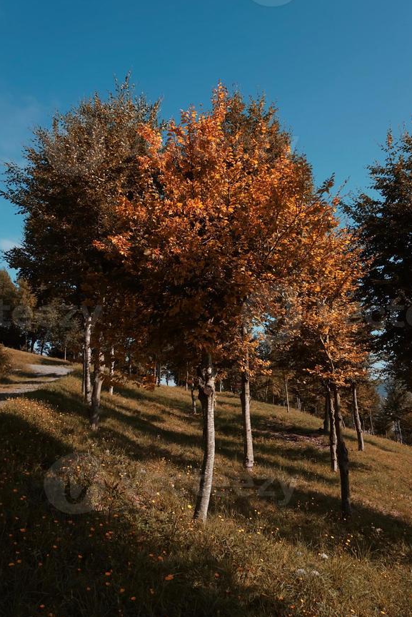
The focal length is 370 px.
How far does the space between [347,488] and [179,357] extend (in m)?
7.31

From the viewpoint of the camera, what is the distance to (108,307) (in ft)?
27.5

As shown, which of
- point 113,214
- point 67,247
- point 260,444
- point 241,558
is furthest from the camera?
point 260,444

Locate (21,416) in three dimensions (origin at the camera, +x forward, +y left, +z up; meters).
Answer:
(10.27, 5.21, -3.05)

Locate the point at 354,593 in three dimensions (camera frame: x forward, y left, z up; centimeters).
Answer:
(559, -235, -452)

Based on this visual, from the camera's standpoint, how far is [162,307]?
7921mm

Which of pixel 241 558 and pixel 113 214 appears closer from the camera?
pixel 241 558

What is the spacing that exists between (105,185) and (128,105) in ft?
13.4

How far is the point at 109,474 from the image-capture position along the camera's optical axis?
28.8ft

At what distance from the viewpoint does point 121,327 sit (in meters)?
7.94

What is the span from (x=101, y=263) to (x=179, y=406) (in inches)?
858

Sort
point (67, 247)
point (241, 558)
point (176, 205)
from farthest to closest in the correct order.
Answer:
point (67, 247)
point (176, 205)
point (241, 558)

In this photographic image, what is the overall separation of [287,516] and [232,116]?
14.9 m

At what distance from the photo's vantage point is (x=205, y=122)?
306 inches

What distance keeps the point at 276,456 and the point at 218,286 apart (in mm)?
14031

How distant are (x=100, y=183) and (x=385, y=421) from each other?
189 feet

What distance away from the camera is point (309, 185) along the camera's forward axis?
8.44m

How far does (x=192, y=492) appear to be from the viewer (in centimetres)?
970

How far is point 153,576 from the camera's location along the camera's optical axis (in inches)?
192

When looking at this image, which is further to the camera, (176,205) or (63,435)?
(63,435)

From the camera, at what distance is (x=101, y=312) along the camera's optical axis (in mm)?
8396

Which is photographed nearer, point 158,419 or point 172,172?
point 172,172

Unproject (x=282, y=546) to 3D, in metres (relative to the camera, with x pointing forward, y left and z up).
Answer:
(7.17, -1.54, -4.79)
